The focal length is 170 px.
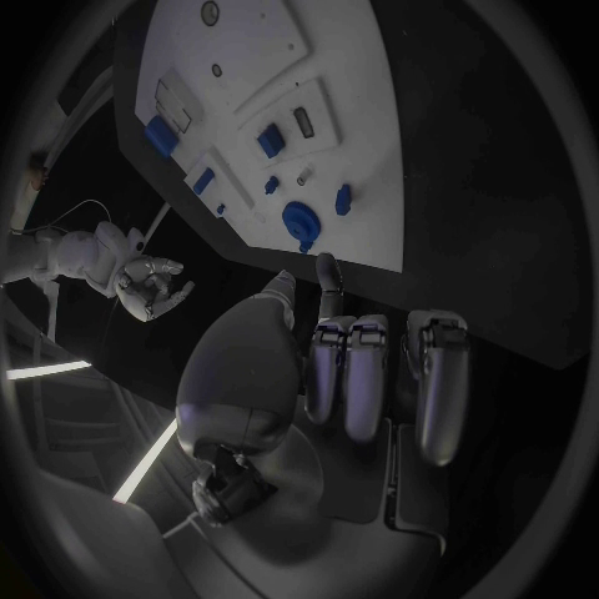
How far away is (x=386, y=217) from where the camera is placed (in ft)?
0.566

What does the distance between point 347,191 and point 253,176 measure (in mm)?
142

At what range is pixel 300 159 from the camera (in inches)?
6.55

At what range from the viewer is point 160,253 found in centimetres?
100.5

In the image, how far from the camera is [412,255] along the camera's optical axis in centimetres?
19.8

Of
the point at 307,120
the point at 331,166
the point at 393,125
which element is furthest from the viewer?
the point at 331,166

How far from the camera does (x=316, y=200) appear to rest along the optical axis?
208mm

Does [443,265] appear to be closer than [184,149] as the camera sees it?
Yes

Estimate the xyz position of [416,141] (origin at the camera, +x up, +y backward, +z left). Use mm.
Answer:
(106, -98, -95)

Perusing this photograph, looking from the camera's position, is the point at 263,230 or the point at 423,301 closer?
the point at 423,301

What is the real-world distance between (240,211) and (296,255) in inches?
5.60

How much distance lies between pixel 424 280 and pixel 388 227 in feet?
0.326

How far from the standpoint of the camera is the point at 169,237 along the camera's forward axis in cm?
105.5

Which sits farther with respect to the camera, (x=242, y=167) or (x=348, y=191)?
(x=242, y=167)

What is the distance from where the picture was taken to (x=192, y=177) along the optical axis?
0.254m

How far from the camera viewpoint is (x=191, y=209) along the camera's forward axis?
0.430m

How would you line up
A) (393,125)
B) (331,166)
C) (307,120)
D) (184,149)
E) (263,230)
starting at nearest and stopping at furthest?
1. (393,125)
2. (307,120)
3. (331,166)
4. (184,149)
5. (263,230)

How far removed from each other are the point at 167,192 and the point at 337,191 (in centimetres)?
55.6

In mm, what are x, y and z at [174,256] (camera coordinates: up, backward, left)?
(261, -1046, 954)

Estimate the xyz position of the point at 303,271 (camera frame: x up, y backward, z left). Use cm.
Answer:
(5.6, -41.5, -0.5)

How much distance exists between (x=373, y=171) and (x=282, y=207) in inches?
6.08

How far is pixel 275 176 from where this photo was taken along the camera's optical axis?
20.5 cm

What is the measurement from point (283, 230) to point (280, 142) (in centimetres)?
16.6
